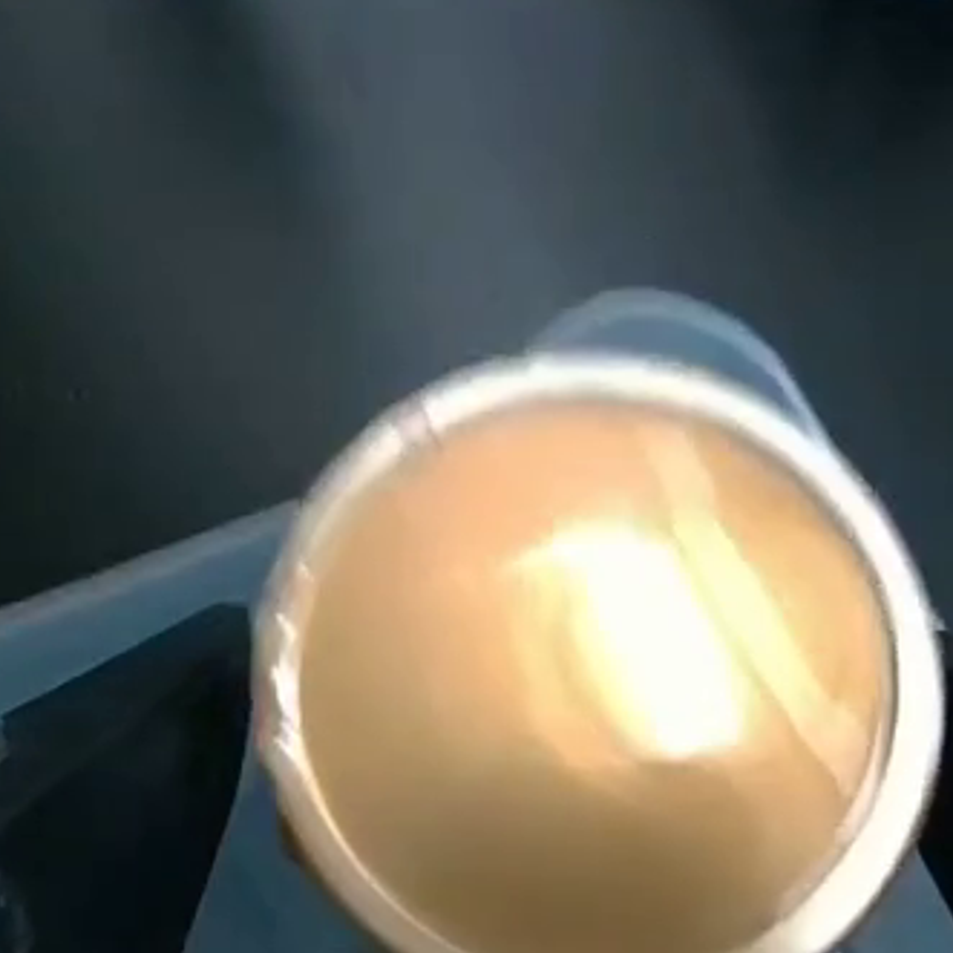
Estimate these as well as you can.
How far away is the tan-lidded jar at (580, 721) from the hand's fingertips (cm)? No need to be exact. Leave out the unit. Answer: 3
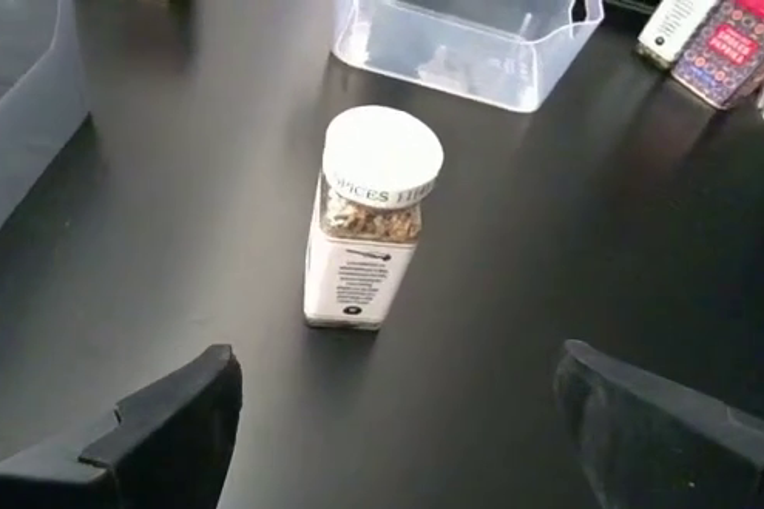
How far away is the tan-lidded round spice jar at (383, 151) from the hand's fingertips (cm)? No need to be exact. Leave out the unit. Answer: 10
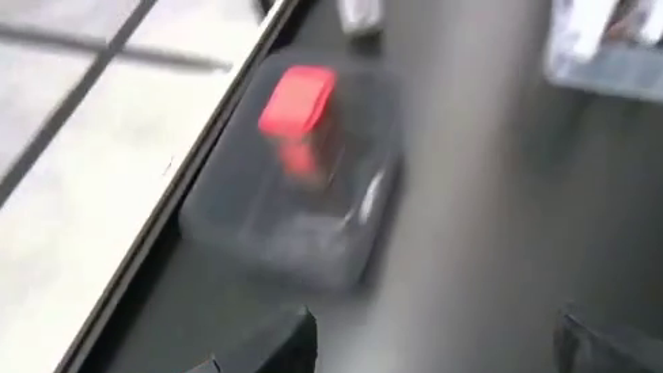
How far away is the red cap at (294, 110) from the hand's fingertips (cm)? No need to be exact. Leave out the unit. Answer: 31
